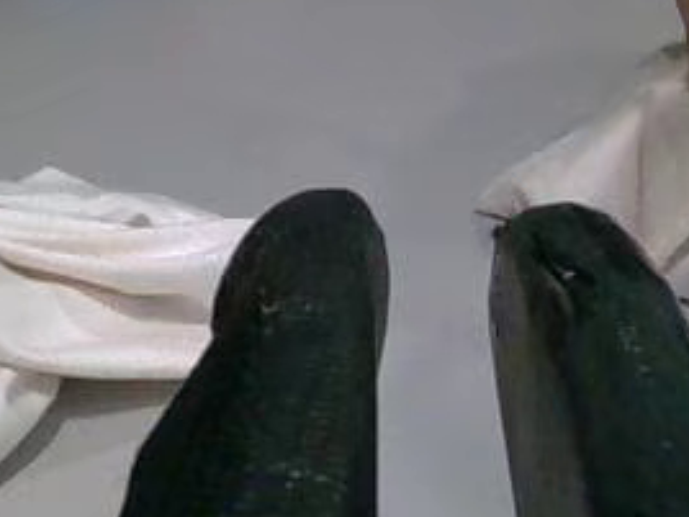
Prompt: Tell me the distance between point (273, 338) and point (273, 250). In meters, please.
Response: 0.014 m.

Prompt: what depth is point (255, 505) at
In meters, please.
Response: 0.062 m.

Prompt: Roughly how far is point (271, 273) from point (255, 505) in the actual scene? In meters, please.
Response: 0.024 m.

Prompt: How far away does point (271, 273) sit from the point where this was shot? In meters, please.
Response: 0.082 m.

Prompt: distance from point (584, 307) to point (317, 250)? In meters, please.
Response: 0.023 m.

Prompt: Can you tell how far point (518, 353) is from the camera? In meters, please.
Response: 0.086 m.

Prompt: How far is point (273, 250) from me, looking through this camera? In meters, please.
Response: 0.086 m.

